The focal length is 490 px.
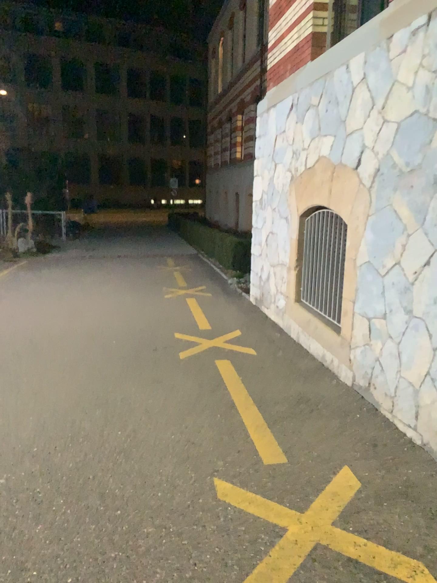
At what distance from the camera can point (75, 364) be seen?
4676 mm

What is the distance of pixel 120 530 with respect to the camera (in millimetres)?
2320

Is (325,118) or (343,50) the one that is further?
(325,118)

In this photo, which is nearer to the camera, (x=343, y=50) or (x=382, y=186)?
(x=382, y=186)

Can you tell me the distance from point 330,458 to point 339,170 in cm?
244

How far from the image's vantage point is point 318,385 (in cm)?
418

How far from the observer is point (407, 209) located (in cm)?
315

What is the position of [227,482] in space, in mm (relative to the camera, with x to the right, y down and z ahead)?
(56, 1101, 2707)

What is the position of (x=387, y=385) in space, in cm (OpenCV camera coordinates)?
(120, 71, 344)

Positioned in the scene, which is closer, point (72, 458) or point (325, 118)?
point (72, 458)

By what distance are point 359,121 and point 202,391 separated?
2.50 meters

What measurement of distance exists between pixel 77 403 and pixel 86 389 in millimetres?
284

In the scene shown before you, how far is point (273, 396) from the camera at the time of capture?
3947mm

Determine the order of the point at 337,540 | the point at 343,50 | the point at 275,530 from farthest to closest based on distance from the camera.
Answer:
the point at 343,50, the point at 275,530, the point at 337,540

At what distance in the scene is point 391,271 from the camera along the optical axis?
3342 millimetres

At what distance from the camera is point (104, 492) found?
8.63 ft

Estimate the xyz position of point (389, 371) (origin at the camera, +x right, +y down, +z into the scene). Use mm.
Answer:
(1203, 603, 3406)

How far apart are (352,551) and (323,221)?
3.35 metres

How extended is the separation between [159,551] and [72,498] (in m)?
0.63

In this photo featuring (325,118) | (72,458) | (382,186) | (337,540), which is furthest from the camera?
(325,118)

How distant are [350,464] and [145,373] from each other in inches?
86.2

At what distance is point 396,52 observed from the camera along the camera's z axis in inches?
122

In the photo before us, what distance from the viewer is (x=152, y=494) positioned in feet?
8.54
